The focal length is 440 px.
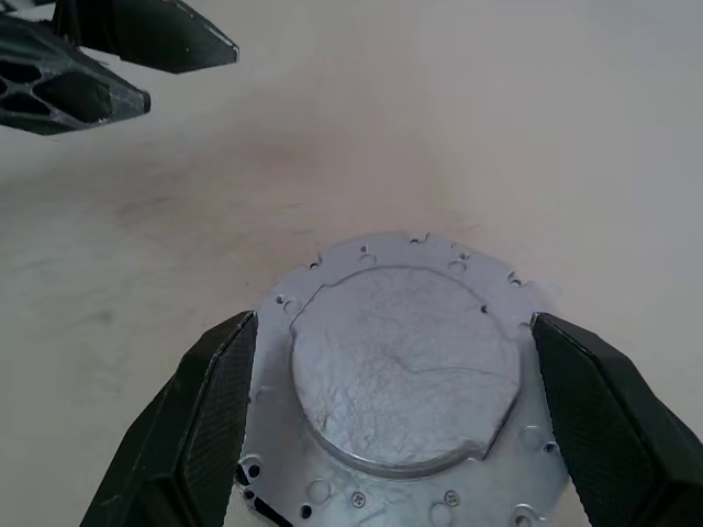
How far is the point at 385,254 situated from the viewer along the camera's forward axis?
0.388 ft

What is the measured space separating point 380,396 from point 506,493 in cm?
3.0

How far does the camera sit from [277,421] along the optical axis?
9.9 cm

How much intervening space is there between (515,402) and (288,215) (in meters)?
0.119

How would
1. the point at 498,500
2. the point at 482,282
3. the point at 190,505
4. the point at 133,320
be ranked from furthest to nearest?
the point at 133,320 > the point at 482,282 > the point at 498,500 > the point at 190,505

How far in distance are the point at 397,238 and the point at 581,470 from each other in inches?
2.71

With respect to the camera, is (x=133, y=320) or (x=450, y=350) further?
(x=133, y=320)

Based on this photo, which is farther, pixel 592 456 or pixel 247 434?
pixel 247 434

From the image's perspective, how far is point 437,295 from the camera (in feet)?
0.357

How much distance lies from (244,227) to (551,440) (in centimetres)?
13.4

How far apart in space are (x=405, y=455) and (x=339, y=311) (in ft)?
0.121

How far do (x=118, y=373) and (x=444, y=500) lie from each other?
10.9 cm

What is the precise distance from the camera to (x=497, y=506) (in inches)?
3.25

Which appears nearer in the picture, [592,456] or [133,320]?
[592,456]

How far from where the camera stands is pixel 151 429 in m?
0.066

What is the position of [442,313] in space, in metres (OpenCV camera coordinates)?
(0.023, 0.013, 0.106)

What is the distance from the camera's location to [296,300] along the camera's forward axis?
0.114 meters

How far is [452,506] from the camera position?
0.270 ft

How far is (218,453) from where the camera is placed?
72 mm

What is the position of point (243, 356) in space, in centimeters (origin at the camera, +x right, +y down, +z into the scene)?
(-2.2, 2.0, 9.1)

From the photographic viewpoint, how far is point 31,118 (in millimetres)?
114

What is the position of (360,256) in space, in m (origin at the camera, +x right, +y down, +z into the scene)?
(0.004, -0.001, 0.119)

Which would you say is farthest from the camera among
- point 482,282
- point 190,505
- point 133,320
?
point 133,320
